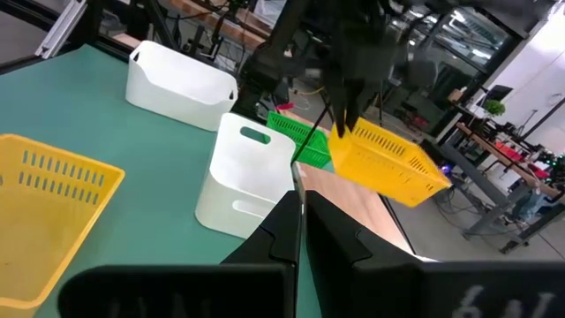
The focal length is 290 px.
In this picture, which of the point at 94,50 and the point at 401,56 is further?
the point at 94,50

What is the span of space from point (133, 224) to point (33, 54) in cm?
38.9

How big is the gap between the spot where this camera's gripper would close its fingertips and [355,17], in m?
0.260

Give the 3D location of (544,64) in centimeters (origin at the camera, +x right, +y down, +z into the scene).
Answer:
(348.8, -122.4, 376.2)

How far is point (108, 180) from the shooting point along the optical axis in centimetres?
29.8

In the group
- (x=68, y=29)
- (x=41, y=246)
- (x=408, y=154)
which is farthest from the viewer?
(x=68, y=29)

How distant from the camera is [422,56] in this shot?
0.315 metres

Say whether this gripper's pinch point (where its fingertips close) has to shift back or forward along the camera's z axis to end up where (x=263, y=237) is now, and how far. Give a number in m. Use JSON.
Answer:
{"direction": "back", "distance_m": 0.039}

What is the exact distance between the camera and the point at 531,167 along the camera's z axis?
112.60 inches

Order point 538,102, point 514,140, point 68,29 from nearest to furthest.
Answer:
point 68,29 < point 514,140 < point 538,102

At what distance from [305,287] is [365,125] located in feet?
0.792

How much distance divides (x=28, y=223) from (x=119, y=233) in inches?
3.04

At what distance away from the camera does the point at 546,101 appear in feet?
12.144

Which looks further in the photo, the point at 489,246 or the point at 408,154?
the point at 489,246

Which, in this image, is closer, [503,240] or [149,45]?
[149,45]

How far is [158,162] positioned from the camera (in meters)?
0.415

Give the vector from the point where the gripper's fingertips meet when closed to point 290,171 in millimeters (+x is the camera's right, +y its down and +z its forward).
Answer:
(5, 4, 350)

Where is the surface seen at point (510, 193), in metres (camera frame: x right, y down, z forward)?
(2.278, 0.358, 2.811)

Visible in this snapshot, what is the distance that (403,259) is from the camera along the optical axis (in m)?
0.061

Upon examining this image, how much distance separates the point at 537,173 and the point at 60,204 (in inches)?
144.37

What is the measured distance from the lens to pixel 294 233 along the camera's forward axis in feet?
0.236

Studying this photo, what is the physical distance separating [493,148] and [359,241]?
384.8cm

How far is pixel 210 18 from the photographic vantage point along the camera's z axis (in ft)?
4.762

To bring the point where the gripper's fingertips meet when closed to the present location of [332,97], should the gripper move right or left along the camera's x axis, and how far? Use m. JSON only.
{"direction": "right", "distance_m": 0.053}

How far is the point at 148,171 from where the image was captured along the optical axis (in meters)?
0.393

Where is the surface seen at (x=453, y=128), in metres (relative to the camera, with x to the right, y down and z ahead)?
(2.184, -0.368, 3.604)

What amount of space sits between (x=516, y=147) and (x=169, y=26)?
387.5cm
